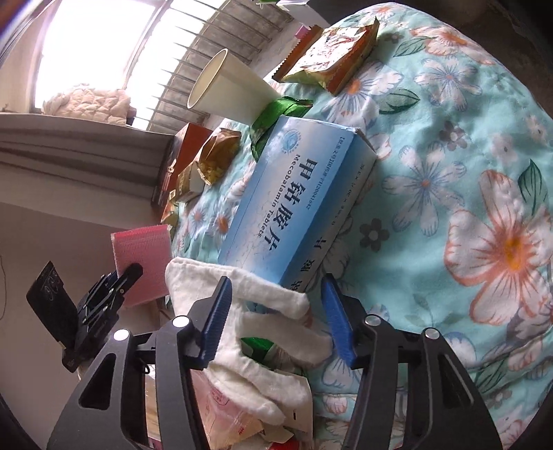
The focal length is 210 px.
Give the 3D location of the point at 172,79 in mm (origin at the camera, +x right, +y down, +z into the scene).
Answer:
(-991, -1446, 1525)

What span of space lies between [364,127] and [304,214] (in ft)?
0.235

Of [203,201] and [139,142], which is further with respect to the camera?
[139,142]

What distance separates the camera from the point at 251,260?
5.83 inches

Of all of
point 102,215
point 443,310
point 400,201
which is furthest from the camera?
point 102,215

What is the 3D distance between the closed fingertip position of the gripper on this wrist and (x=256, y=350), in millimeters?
73

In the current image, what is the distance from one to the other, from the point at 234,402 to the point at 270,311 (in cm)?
6.4

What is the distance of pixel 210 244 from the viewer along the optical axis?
258 millimetres

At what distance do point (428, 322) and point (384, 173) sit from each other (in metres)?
0.084

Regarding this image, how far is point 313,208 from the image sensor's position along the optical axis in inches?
4.51

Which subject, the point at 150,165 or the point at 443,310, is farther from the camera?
the point at 150,165

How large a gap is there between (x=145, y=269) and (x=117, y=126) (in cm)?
113.5

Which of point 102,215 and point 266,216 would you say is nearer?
point 266,216

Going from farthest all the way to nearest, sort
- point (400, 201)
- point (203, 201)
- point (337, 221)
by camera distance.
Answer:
point (203, 201) → point (337, 221) → point (400, 201)

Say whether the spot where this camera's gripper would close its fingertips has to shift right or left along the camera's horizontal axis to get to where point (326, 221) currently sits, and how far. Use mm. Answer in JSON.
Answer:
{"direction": "right", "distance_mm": 29}

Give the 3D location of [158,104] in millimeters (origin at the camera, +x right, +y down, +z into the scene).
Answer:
(-1207, -1287, 1696)

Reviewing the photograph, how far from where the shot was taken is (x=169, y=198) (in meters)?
0.424

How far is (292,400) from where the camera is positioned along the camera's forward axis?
0.094 metres

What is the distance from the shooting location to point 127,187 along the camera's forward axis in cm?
115.5

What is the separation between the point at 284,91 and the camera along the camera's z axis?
20.6 cm

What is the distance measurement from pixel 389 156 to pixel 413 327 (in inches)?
3.68

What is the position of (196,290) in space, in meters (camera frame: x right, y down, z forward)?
(-0.068, 0.055, 0.173)

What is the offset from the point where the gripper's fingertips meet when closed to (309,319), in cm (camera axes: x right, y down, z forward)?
(2.3, 2.6, 0.6)

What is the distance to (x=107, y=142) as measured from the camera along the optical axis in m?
0.939

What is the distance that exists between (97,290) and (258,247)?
0.848 feet

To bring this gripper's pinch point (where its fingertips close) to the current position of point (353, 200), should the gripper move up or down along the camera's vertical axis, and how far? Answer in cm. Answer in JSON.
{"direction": "up", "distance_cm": 5.3}

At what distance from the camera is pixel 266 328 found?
127 mm
